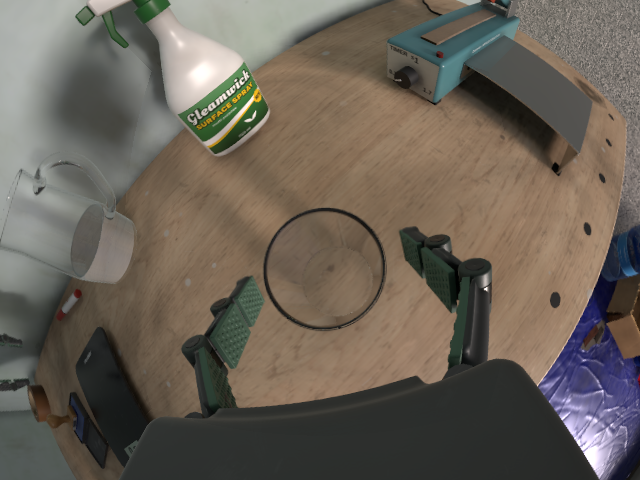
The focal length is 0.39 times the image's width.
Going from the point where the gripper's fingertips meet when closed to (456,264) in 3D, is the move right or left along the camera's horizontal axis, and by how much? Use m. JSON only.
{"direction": "right", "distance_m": 0.058}

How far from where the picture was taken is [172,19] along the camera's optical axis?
0.138 m

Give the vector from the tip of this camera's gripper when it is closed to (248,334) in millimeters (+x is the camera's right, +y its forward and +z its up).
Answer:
(-51, -23, -36)

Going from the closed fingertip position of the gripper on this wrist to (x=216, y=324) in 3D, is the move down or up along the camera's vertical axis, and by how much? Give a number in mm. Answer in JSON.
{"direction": "down", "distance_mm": 23}

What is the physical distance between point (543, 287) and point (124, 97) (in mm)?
594

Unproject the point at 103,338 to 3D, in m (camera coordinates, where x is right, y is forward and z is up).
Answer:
(-0.335, 0.261, -0.152)

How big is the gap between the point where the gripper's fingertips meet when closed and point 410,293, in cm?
10.2

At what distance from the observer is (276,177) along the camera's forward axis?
0.288 m

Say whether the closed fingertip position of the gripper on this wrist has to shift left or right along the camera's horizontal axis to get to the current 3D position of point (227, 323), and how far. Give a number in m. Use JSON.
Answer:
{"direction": "left", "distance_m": 0.058}

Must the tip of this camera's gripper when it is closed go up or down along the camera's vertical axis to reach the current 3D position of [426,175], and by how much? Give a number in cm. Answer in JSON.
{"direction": "up", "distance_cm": 9.5}

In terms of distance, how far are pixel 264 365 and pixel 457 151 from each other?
1.063 ft

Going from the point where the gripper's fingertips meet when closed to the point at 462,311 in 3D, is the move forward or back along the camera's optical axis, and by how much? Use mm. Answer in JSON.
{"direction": "back", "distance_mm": 94}

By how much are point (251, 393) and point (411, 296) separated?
0.195 meters

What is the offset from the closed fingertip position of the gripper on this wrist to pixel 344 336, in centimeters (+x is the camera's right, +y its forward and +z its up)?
(1.7, 5.7, -6.8)

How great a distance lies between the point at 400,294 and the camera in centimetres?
22.6

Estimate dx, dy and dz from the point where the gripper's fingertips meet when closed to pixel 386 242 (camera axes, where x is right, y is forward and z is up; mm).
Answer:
(60, 74, 21)

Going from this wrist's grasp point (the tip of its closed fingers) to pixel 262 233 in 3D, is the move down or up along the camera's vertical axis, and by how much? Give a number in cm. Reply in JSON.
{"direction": "up", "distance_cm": 3.1}

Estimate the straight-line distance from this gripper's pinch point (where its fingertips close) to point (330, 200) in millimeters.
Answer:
118

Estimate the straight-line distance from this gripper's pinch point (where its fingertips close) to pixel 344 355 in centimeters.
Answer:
10.2

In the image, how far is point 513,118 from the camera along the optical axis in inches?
9.86
